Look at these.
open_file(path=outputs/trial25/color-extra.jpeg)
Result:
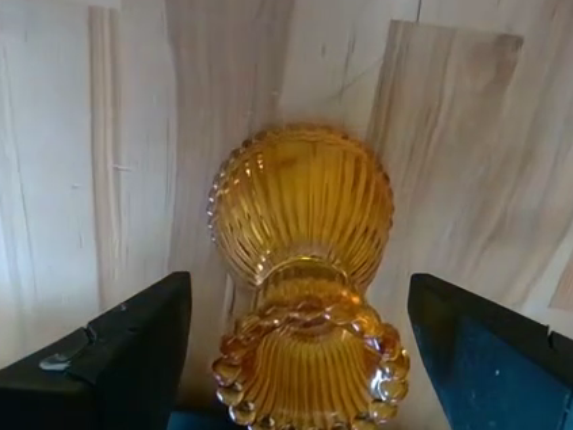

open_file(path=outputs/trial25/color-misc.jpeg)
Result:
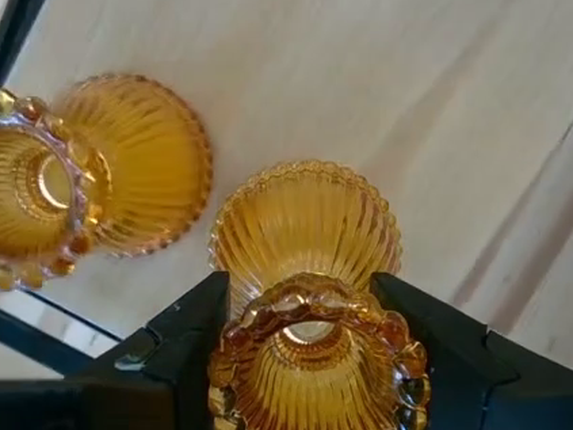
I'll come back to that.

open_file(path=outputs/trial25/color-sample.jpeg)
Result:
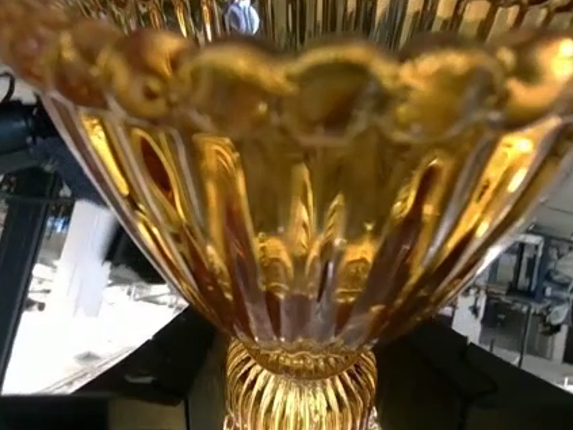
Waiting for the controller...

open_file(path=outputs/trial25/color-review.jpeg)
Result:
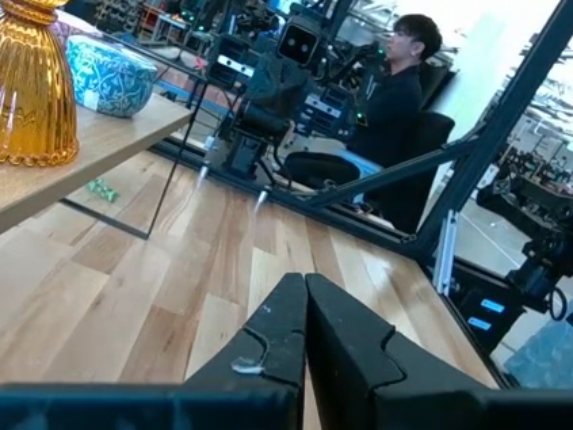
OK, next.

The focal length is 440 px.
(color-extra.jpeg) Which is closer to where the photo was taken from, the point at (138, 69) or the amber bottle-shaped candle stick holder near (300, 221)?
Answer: The amber bottle-shaped candle stick holder near (300, 221)
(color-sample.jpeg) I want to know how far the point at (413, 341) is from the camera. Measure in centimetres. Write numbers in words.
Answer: Eight centimetres
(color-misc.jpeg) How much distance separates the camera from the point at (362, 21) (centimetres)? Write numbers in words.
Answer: Seventeen centimetres
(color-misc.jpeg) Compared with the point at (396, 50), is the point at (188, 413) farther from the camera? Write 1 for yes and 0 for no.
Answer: 0
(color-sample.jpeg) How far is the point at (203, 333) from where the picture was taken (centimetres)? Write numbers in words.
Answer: Seven centimetres
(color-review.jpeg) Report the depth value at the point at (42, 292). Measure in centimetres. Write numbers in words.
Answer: Thirty-three centimetres
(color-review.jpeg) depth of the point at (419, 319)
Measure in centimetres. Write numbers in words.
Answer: Sixty centimetres
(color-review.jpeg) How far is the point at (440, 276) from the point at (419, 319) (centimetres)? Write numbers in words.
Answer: Twenty centimetres
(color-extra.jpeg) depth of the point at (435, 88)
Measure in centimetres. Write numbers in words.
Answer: Fifteen centimetres
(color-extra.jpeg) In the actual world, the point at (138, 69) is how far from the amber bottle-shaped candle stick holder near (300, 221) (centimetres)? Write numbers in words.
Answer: Eight centimetres
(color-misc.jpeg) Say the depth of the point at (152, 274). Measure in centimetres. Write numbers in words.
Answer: Seventeen centimetres
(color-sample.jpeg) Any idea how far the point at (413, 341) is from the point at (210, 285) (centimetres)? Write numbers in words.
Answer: Four centimetres
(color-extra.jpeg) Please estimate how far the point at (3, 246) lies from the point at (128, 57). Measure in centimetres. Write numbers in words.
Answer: Ten centimetres
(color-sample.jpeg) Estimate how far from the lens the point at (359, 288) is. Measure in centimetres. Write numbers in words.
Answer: Seven centimetres
